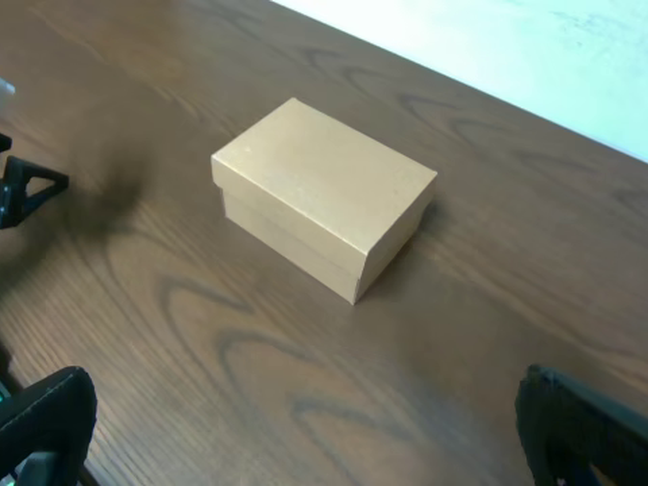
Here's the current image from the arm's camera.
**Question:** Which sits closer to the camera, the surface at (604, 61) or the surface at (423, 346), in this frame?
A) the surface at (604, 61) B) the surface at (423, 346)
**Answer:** B

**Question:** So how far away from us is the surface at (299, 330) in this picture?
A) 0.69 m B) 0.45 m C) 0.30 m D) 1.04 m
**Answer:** B

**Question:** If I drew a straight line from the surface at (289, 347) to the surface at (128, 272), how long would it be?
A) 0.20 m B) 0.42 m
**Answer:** A

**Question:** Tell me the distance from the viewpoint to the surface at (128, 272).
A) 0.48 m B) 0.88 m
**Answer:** A

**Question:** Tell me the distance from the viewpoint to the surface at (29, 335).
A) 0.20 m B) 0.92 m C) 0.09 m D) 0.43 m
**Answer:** D

